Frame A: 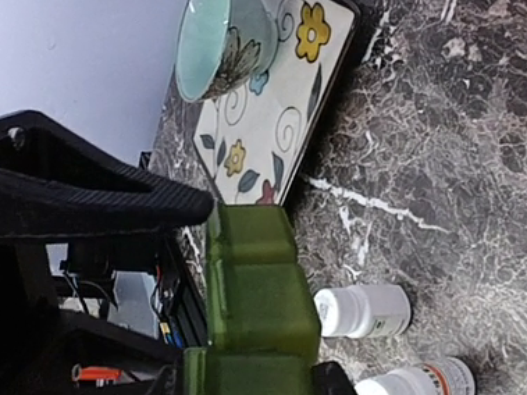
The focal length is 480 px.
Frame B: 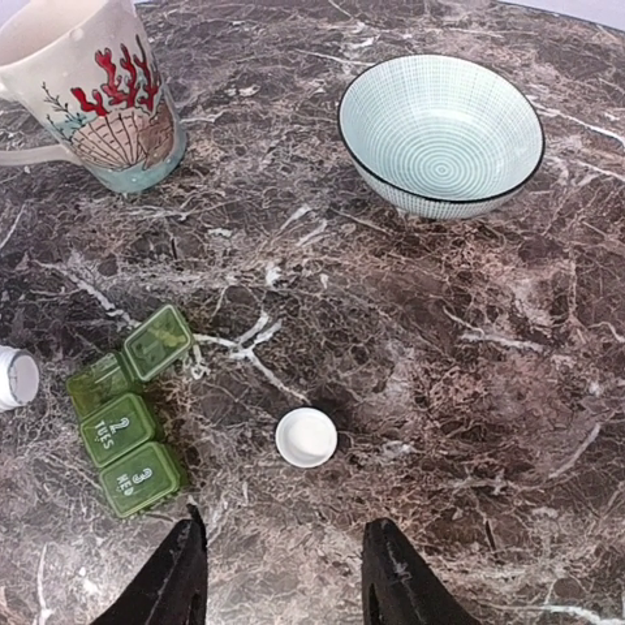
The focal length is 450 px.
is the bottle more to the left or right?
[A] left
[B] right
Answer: A
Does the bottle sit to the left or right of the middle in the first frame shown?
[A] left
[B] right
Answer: B
